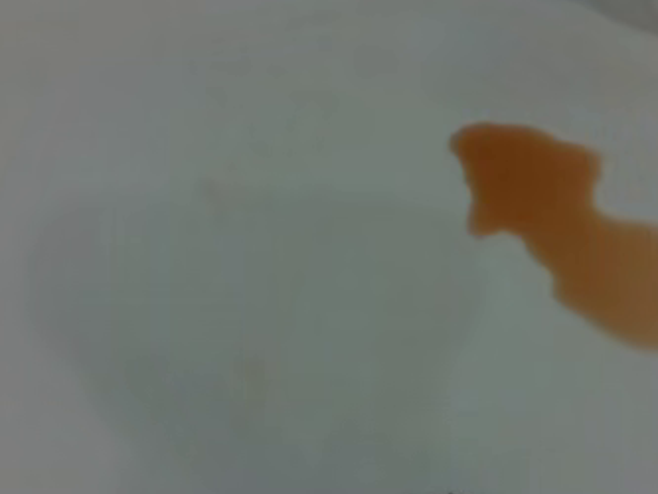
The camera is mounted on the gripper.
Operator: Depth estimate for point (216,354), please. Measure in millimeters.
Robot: 256 mm, roughly.
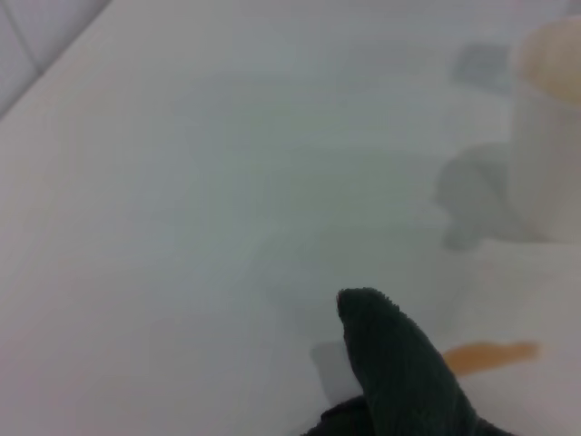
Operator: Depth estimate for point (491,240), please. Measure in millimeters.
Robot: 268 mm, roughly.
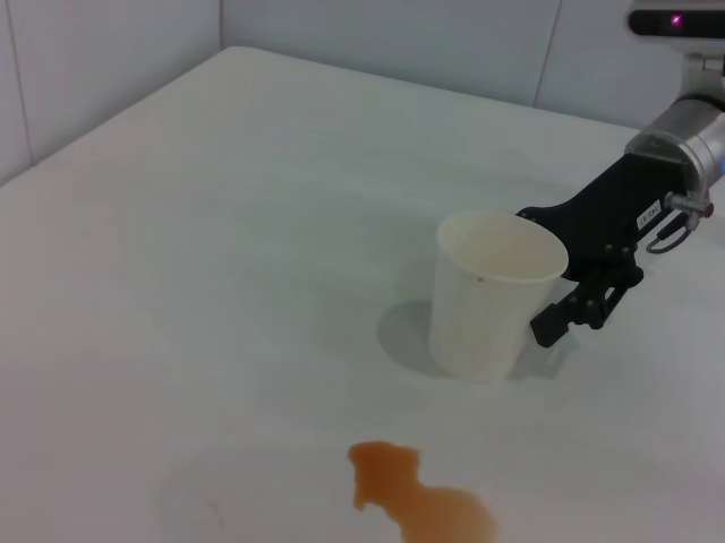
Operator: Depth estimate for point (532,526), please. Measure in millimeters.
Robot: 327 mm, roughly.
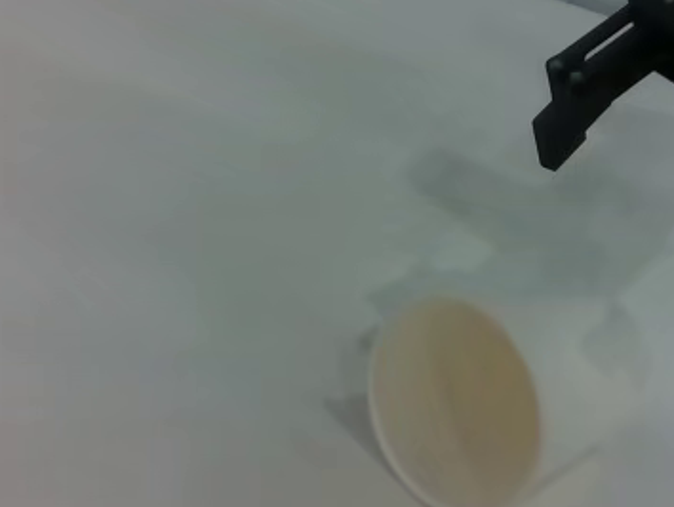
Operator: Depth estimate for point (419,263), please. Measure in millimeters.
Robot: 500 mm, roughly.
